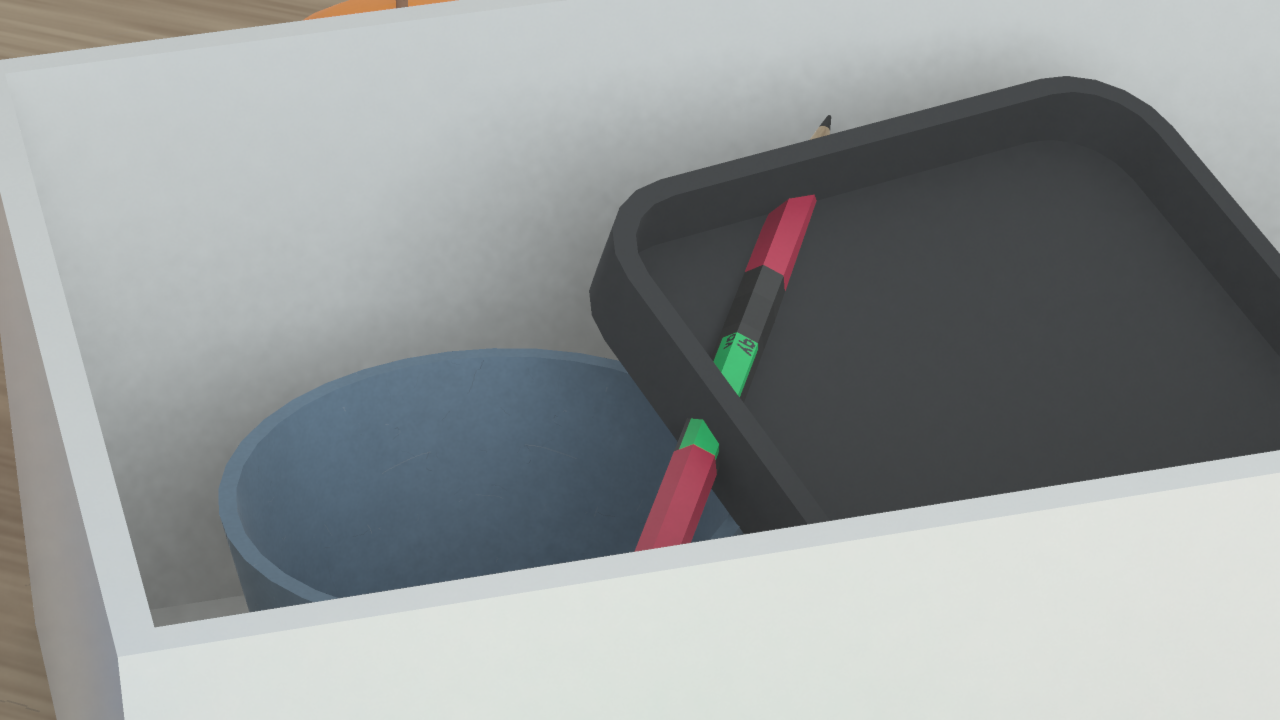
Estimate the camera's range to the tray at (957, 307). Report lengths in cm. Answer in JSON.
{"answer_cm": 72.9}
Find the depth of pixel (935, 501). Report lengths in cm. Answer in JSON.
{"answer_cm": 69.6}
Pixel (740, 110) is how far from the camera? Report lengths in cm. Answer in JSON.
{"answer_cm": 78.8}
